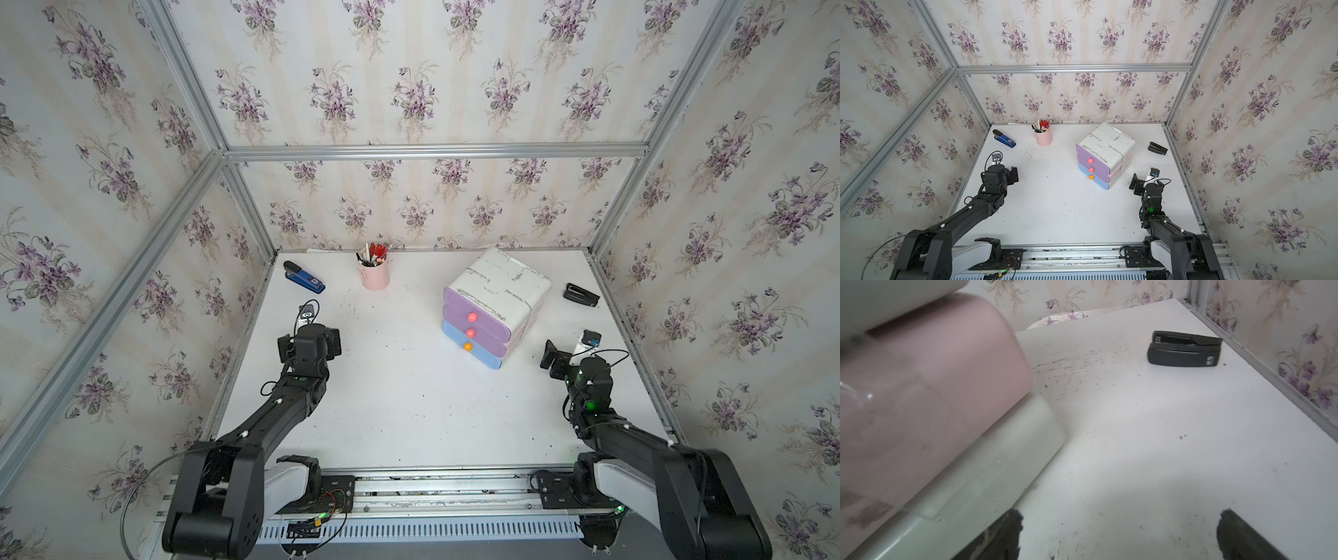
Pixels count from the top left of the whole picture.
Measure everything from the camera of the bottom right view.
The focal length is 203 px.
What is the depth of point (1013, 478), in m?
0.171
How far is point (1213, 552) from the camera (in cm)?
15.2
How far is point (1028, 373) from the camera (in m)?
0.156
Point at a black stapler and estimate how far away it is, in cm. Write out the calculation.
Pixel: (1184, 349)
Opposite edges: (1148, 346), (1219, 354)
Apparent span = sqrt((1219 - 1148)**2 + (354 - 346)**2) = 71 px
Physical span ~ 9.8 cm
Distance = focal length * physical span / apparent span = 203 * 9.8 / 71 = 28.0 cm
